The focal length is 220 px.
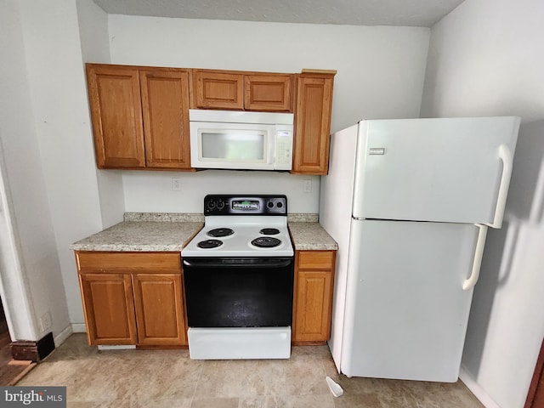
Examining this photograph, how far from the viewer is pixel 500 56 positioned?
1.37 meters

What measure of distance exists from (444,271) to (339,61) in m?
1.87

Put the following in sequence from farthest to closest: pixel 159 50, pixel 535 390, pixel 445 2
pixel 159 50
pixel 445 2
pixel 535 390

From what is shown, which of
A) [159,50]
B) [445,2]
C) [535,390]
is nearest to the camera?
[535,390]

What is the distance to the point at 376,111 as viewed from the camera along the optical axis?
6.88 ft

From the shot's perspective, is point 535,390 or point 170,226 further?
point 170,226

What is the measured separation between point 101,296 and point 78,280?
10.1 inches

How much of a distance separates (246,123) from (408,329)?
181 cm

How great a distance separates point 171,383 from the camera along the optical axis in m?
1.54

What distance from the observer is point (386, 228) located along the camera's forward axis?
132 cm

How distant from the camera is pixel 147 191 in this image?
2.16 metres

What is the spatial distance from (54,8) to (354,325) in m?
2.98

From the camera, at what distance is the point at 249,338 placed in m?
1.69

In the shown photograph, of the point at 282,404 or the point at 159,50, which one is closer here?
the point at 282,404

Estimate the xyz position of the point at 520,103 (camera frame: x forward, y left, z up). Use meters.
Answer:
(1.25, -1.39, 0.56)

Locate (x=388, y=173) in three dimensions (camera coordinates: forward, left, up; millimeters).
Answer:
(1254, -649, 169)

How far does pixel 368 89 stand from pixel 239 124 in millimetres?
1260

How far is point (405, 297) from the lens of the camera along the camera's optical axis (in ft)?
4.57

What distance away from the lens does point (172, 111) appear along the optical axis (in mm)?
1746

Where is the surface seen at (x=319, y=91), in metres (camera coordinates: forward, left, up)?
(1.74, -0.37, 0.87)

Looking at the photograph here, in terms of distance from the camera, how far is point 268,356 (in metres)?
1.71

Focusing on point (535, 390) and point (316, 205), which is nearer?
point (535, 390)

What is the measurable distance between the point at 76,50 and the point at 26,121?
2.05ft
